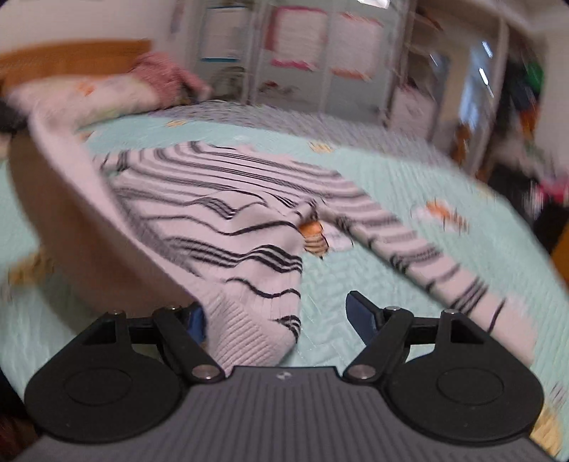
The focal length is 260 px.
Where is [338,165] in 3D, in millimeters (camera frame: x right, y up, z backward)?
(132, 165, -632)

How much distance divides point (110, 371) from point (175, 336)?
2.5 cm

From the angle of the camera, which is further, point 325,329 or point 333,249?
point 333,249

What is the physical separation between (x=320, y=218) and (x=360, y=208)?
7.5 cm

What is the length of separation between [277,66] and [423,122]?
4.666 ft

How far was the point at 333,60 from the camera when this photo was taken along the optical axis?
6.477 feet

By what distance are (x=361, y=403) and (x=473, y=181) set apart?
97.1 cm

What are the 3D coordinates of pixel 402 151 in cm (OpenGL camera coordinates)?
(46.4, 32.1, -95.2)

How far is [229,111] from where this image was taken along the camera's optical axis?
1241 mm

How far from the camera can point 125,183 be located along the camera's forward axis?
373 mm

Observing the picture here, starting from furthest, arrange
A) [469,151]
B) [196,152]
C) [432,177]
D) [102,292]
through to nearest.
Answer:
[469,151], [432,177], [196,152], [102,292]

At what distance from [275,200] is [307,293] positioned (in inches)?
6.60

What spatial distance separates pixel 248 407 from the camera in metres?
0.05

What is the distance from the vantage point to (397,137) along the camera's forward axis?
4.130 ft

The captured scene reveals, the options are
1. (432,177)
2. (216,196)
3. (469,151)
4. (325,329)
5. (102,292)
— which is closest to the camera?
(102,292)

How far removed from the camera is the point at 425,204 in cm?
49.4

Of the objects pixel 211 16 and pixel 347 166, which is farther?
pixel 211 16

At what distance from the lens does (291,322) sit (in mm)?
204

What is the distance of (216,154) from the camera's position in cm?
54.3

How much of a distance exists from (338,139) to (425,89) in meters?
1.83

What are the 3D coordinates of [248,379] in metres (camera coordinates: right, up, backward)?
(-0.009, -0.034, -0.055)

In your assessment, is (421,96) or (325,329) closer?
(325,329)

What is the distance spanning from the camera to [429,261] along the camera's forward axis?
0.970 feet
